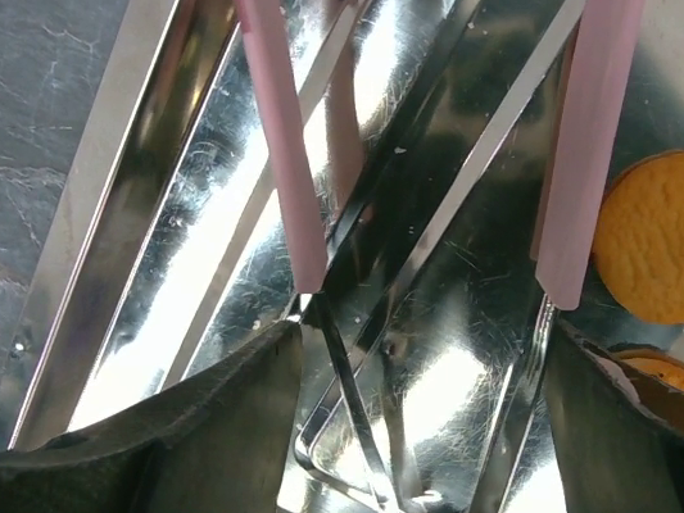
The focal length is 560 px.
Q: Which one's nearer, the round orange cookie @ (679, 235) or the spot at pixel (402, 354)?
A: Should be the round orange cookie @ (679, 235).
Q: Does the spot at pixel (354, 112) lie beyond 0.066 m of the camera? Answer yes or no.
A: yes
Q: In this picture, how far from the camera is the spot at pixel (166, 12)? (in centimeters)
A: Estimated at 13.5 cm.
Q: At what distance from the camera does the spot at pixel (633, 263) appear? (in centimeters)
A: Maybe 12.9 cm.
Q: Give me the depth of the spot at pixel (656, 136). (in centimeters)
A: I'd say 12.5 cm.
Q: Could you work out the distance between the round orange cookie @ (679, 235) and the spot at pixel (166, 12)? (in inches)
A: approx 5.2 in
